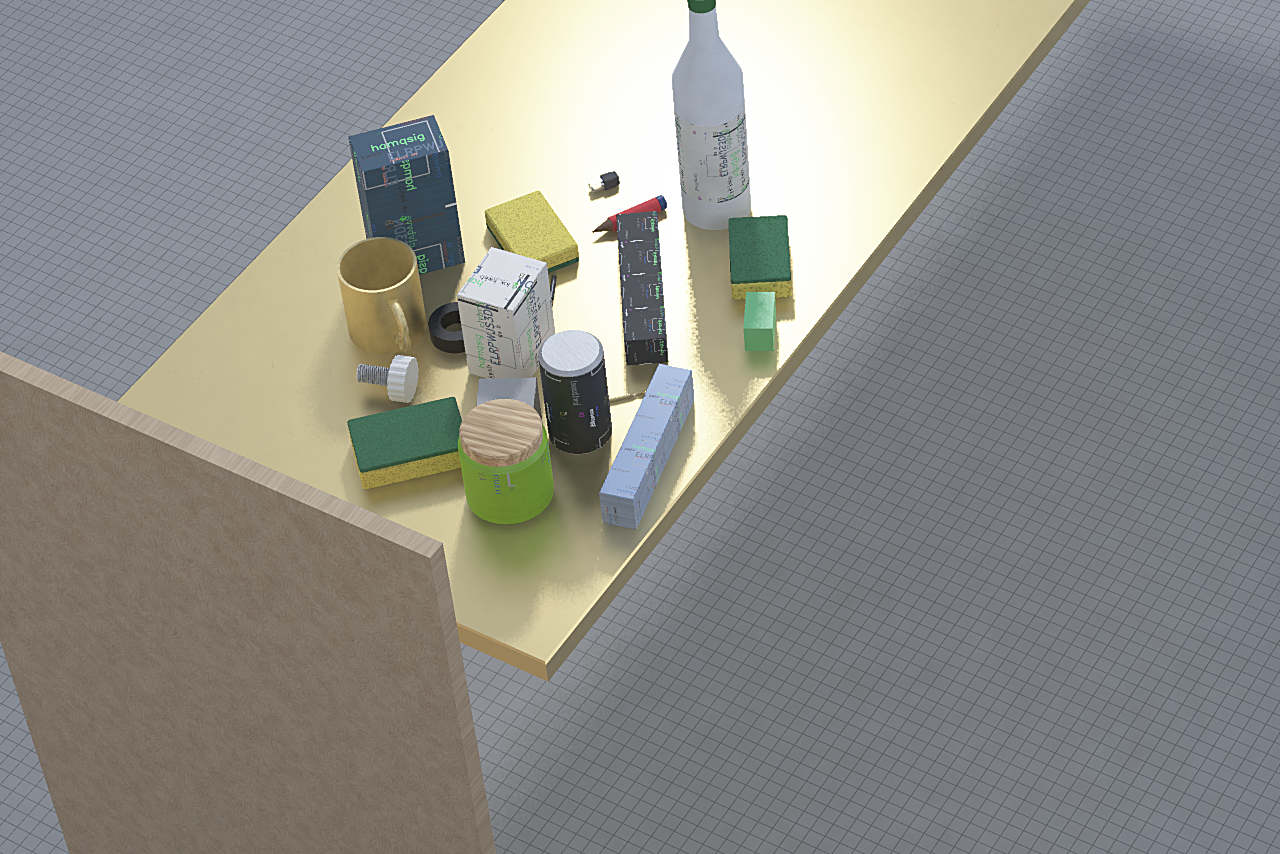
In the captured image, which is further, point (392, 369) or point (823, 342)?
point (823, 342)

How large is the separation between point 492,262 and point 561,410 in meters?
0.190

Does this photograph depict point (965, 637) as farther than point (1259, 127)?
No

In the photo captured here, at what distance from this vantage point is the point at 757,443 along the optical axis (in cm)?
460.4

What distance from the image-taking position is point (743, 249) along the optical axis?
3581 millimetres

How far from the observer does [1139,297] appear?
15.572 feet

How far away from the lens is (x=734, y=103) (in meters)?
3.533

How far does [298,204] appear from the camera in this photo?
5.007 metres

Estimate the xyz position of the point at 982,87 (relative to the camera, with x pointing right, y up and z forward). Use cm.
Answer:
(38.5, 38.2, 377.9)

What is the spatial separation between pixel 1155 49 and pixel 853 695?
4.378ft

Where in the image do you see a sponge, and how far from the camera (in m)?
[759, 255], 3.573 m

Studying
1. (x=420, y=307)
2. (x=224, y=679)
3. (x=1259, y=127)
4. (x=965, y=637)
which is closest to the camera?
(x=224, y=679)

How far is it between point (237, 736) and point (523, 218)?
66.5 centimetres

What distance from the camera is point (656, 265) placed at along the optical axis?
11.692ft

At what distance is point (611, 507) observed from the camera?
334.2 centimetres

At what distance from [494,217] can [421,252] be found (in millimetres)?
95

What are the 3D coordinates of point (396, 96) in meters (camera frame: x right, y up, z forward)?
(-0.374, 0.508, 5.161)

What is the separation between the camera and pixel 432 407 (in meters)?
3.450
